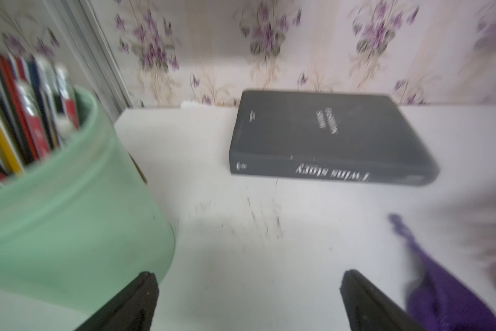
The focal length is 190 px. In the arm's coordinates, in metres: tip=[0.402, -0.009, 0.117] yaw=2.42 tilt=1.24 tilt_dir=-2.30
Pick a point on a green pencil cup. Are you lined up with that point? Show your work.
Green pencil cup: at (68, 223)
Spot straight below the gripper: (249, 321)
Gap right in the image ≈ -0.103 m
Gap up in the image ≈ 0.026 m
Image right, in the arm's axes = (cos(yaw), sin(yaw)) = (cos(2.42), sin(2.42)) = (-0.751, 0.661)
Image up, in the arm's axes = (-sin(yaw), cos(yaw)) = (-0.661, -0.751)
Move = gap right · image right + gap up · image up = -0.103 · (-0.751, 0.661) + 0.026 · (-0.661, -0.751) = (0.060, -0.088) m
Target = tip + move = (0.402, -0.009) + (0.060, -0.088) = (0.462, -0.097) m
Distance to move = √(0.060² + (-0.088)²) = 0.107 m
Lined up (within 0.02 m)? 0.107 ≥ 0.02, so no
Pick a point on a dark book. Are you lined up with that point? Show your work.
Dark book: at (322, 134)
Spot straight below the gripper: (249, 321)
Gap right in the image ≈ 0.108 m
Gap up in the image ≈ 0.204 m
Image right, in the arm's axes = (cos(yaw), sin(yaw)) = (cos(2.42), sin(2.42)) = (-0.751, 0.661)
Image up, in the arm's axes = (-sin(yaw), cos(yaw)) = (-0.661, -0.751)
Move = gap right · image right + gap up · image up = 0.108 · (-0.751, 0.661) + 0.204 · (-0.661, -0.751) = (-0.216, -0.082) m
Target = tip + move = (0.402, -0.009) + (-0.216, -0.082) = (0.186, -0.091) m
Distance to move = √((-0.216)² + (-0.082)²) = 0.231 m
Lined up (within 0.02 m)? 0.231 ≥ 0.02, so no
